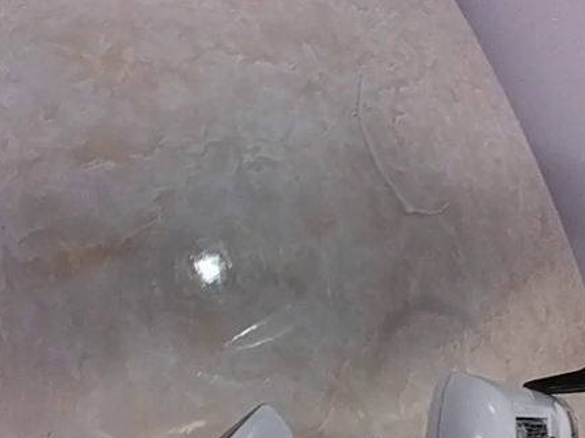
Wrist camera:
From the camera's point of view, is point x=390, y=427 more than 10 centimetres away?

yes

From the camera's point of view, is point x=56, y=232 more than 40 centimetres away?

no

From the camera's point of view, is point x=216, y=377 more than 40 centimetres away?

no

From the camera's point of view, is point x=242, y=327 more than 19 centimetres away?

yes

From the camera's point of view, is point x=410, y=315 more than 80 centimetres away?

no

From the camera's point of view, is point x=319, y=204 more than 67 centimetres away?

no

